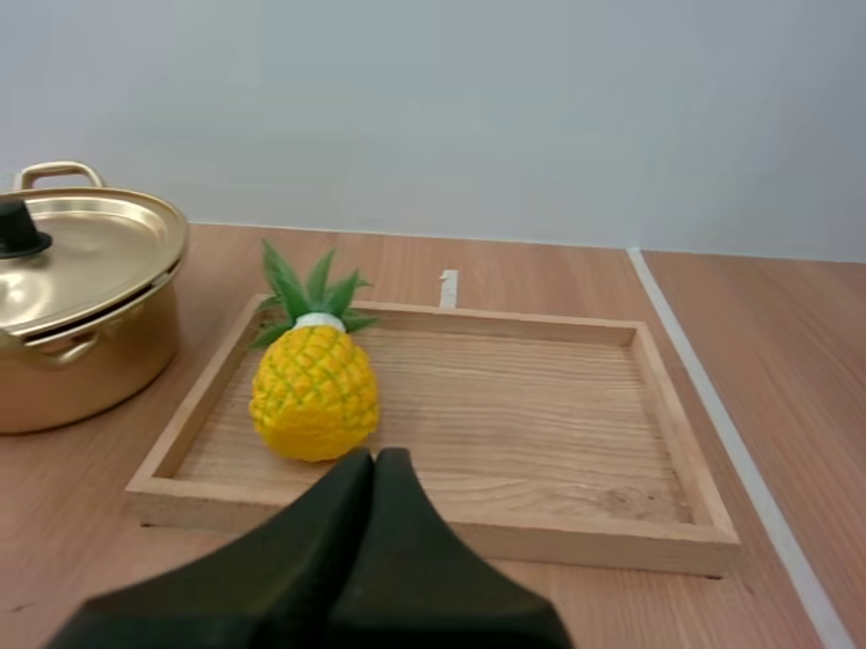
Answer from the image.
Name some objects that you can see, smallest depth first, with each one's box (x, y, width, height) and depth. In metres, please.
1. yellow toy pineapple: [250, 242, 129, 220]; 0.223 m
2. gold metal pot: [0, 161, 187, 273]; 0.277 m
3. wooden tray: [127, 296, 612, 279]; 0.277 m

